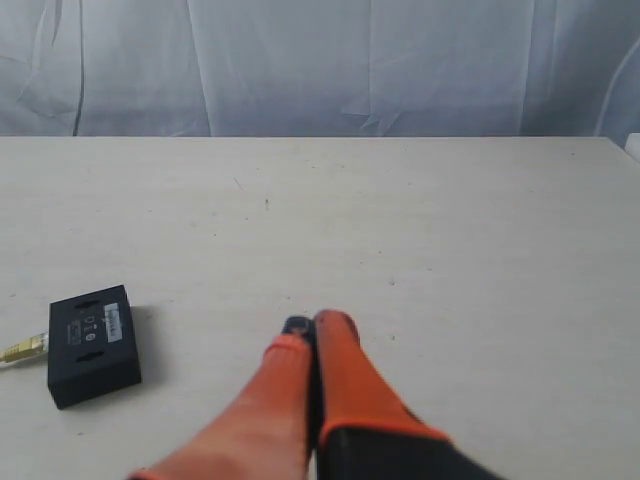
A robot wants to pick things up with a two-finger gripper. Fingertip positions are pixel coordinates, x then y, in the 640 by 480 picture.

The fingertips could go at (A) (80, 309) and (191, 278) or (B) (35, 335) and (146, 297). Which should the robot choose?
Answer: B

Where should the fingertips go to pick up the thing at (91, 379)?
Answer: [[38, 387], [148, 316]]

